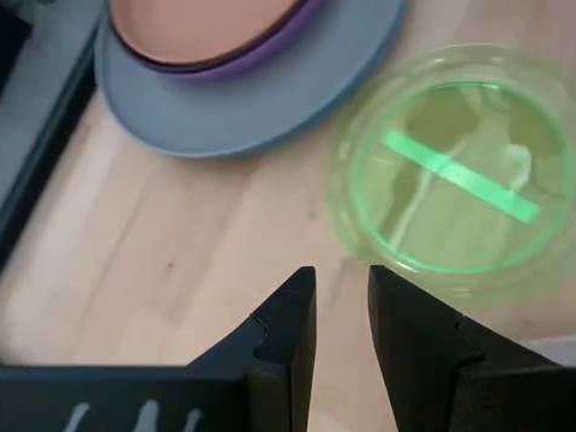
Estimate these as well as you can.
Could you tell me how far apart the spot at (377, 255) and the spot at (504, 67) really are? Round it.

0.14 meters.

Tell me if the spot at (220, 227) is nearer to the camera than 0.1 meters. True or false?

False.

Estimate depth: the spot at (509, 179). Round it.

0.22 meters.

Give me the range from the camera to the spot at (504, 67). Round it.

0.23 meters.

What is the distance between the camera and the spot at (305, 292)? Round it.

0.09 meters.

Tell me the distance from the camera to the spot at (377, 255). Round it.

0.23 meters.

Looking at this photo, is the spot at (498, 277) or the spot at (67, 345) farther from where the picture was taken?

The spot at (67, 345).

